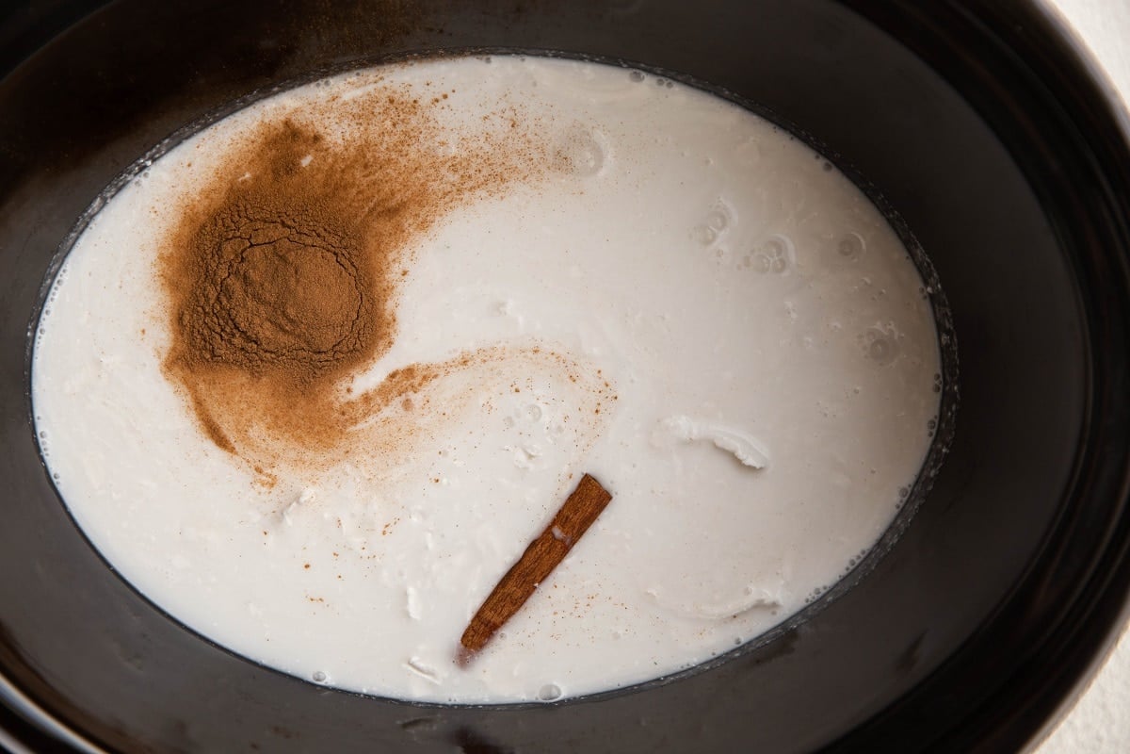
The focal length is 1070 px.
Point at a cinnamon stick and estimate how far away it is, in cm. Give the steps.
Location: (535, 565)
Opposite edges: (458, 659), (600, 487)
Size in the image = √((600 − 458)² + (659 − 487)²) = 223 px
Physical size ≈ 5.9 cm
Depth = focal length × physical size ÷ size in the image = 1070 × 5.9 ÷ 223 = 28.3 cm
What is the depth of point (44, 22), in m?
0.25
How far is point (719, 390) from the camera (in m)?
0.28
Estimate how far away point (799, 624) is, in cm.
29.0
